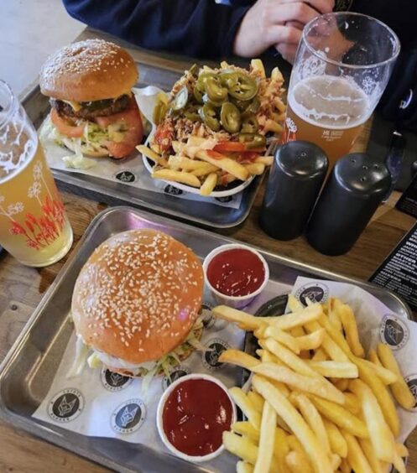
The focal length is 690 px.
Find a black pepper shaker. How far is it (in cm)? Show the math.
Position in the image: (347, 203)
Edges: (320, 252), (372, 158)
Apparent span = √((372 − 320)² + (252 − 158)²) = 107 px
Actual span ≈ 8.7 cm
Distance = focal length × actual span ÷ apparent span = 690 × 8.7 ÷ 107 = 56.1 cm
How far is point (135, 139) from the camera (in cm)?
68.5
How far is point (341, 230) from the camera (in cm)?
57.8
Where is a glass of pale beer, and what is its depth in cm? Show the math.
Position in the image: (337, 80)
Edges: (312, 142), (364, 16)
Apparent span = √((364 − 312)² + (142 − 16)²) = 136 px
Actual span ≈ 11.8 cm
Distance = focal length × actual span ÷ apparent span = 690 × 11.8 ÷ 136 = 59.9 cm
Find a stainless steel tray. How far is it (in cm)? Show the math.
Position in the image: (141, 195)
Edges: (22, 101), (238, 224)
Apparent span = √((238 − 22)² + (224 − 101)²) = 249 px
Actual span ≈ 23.5 cm
Distance = focal length × actual span ÷ apparent span = 690 × 23.5 ÷ 249 = 65.1 cm
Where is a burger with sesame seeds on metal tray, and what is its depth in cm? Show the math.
Position in the image: (138, 304)
Edges: (113, 370), (164, 234)
Apparent span = √((164 − 113)² + (370 − 234)²) = 145 px
Actual span ≈ 11.0 cm
Distance = focal length × actual span ÷ apparent span = 690 × 11.0 ÷ 145 = 52.3 cm
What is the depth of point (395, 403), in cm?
50.0
